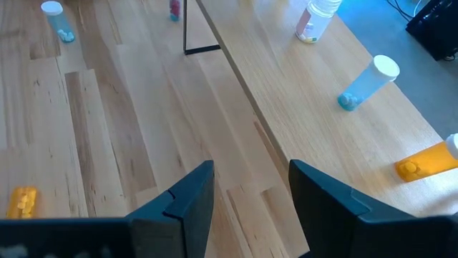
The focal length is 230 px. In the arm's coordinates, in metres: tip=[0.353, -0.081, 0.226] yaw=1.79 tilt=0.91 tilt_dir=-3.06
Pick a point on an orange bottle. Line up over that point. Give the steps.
Orange bottle: at (434, 160)
Where the gripper would land: (211, 232)
Gap right in the image ≈ 0.178 m
Gap up in the image ≈ 0.041 m
Image right, in the arm's axes = (cos(yaw), sin(yaw)) = (cos(1.79), sin(1.79)) = (-0.217, 0.976)
Image up, in the arm's axes = (-sin(yaw), cos(yaw)) = (-0.976, -0.217)
Move = gap right · image right + gap up · image up = 0.178 · (-0.217, 0.976) + 0.041 · (-0.976, -0.217) = (-0.079, 0.165) m
Goal = tip + move = (0.353, -0.081) + (-0.079, 0.165) = (0.274, 0.084) m
Length of the move = √((-0.079)² + 0.165²) = 0.183 m
Lined up to begin with (within 0.02 m)? 0.183 ≥ 0.02, so no
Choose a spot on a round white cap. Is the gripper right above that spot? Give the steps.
Round white cap: at (383, 64)
Where the gripper would land: (211, 232)
Gap right in the image ≈ 0.133 m
Gap up in the image ≈ 0.120 m
Image right, in the arm's axes = (cos(yaw), sin(yaw)) = (cos(1.79), sin(1.79)) = (-0.217, 0.976)
Image up, in the arm's axes = (-sin(yaw), cos(yaw)) = (-0.976, -0.217)
Move = gap right · image right + gap up · image up = 0.133 · (-0.217, 0.976) + 0.120 · (-0.976, -0.217) = (-0.146, 0.104) m
Goal = tip + move = (0.353, -0.081) + (-0.146, 0.104) = (0.207, 0.023) m
Length of the move = √((-0.146)² + 0.104²) = 0.179 m
Lined up (within 0.02 m)? 0.179 ≥ 0.02, so no
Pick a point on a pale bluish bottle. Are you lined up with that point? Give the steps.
Pale bluish bottle: at (54, 13)
Where the gripper would land: (211, 232)
Gap right in the image ≈ -0.267 m
Gap up in the image ≈ 0.295 m
Image right, in the arm's axes = (cos(yaw), sin(yaw)) = (cos(1.79), sin(1.79)) = (-0.217, 0.976)
Image up, in the arm's axes = (-sin(yaw), cos(yaw)) = (-0.976, -0.217)
Move = gap right · image right + gap up · image up = -0.267 · (-0.217, 0.976) + 0.295 · (-0.976, -0.217) = (-0.230, -0.325) m
Goal = tip + move = (0.353, -0.081) + (-0.230, -0.325) = (0.123, -0.406) m
Length of the move = √((-0.230)² + (-0.325)²) = 0.398 m
Lined up (within 0.02 m)? 0.398 ≥ 0.02, so no
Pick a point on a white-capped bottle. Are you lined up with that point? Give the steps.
White-capped bottle: at (320, 11)
Where the gripper would land: (211, 232)
Gap right in the image ≈ 0.096 m
Gap up in the image ≈ 0.213 m
Image right, in the arm's axes = (cos(yaw), sin(yaw)) = (cos(1.79), sin(1.79)) = (-0.217, 0.976)
Image up, in the arm's axes = (-sin(yaw), cos(yaw)) = (-0.976, -0.217)
Move = gap right · image right + gap up · image up = 0.096 · (-0.217, 0.976) + 0.213 · (-0.976, -0.217) = (-0.229, 0.047) m
Goal = tip + move = (0.353, -0.081) + (-0.229, 0.047) = (0.124, -0.034) m
Length of the move = √((-0.229)² + 0.047²) = 0.234 m
Lined up (within 0.02 m)? 0.234 ≥ 0.02, so no
